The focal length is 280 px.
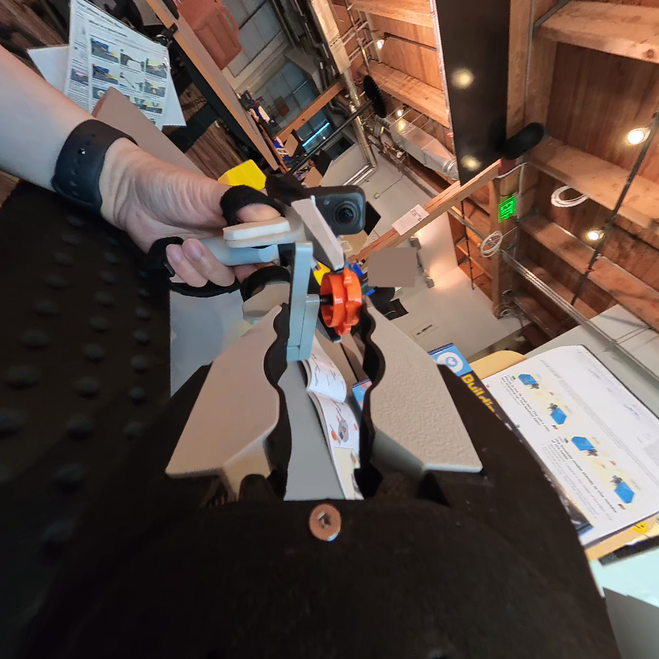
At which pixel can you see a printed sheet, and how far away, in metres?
(570, 428), 0.506 metres

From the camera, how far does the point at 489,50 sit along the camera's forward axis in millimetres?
2441

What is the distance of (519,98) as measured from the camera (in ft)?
9.41

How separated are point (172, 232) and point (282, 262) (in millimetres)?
87

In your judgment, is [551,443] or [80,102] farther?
[80,102]

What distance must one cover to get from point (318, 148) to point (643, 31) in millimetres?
2538

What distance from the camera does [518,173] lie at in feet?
11.93

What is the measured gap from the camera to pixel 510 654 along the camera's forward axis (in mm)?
37

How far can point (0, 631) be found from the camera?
0.270 ft

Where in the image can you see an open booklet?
(331, 392)

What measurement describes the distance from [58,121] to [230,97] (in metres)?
1.56

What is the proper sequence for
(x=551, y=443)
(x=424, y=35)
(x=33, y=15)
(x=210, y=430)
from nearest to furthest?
1. (x=210, y=430)
2. (x=551, y=443)
3. (x=33, y=15)
4. (x=424, y=35)

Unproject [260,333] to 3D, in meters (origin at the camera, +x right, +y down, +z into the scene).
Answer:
(-0.027, 0.002, 0.109)

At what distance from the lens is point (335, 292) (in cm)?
13.6

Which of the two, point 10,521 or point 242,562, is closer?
point 242,562

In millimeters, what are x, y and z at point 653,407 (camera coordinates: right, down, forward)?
(3943, 946, 3363)

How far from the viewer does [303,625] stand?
39mm

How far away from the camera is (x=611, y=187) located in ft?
9.04

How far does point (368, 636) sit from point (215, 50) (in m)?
3.00
